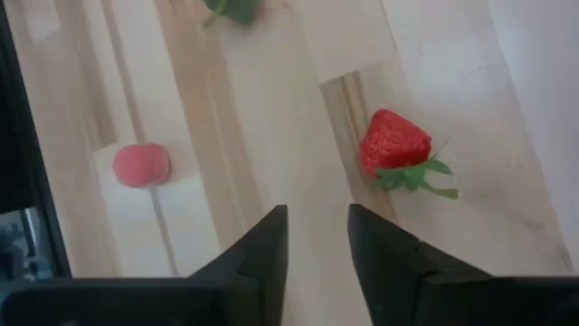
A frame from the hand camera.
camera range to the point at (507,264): 15 cm
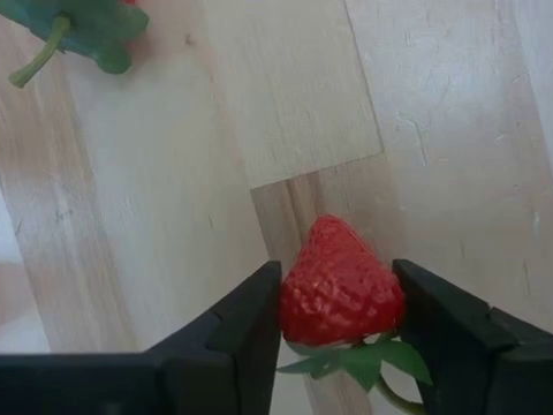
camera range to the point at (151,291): 13 cm
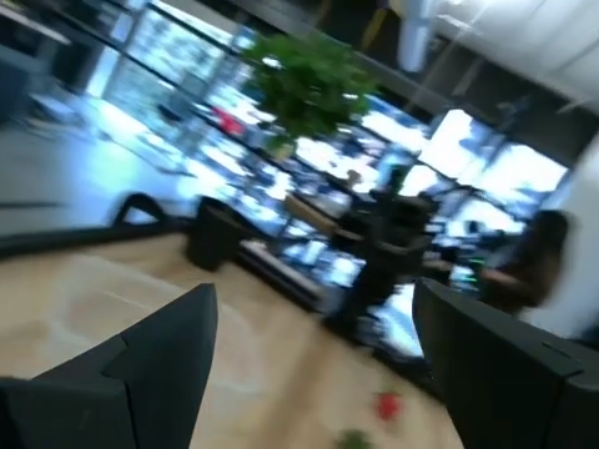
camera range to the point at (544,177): 427 cm
